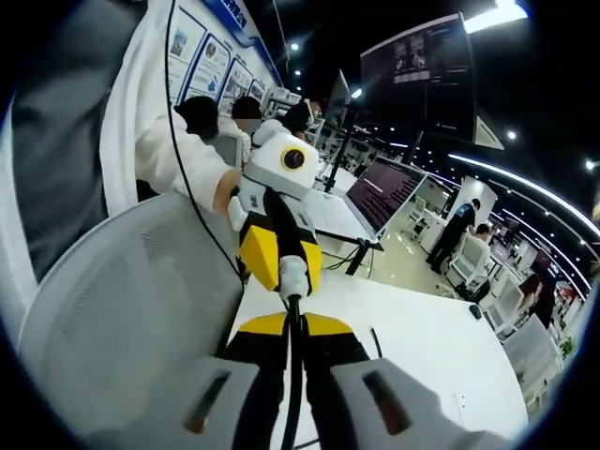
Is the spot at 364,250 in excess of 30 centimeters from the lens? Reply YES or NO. YES
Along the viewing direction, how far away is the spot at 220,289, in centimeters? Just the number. 35
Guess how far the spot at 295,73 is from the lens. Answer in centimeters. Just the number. 353
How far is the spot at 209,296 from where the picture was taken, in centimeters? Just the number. 31
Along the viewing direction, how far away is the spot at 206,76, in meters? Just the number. 1.54
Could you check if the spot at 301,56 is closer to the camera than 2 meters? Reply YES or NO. NO
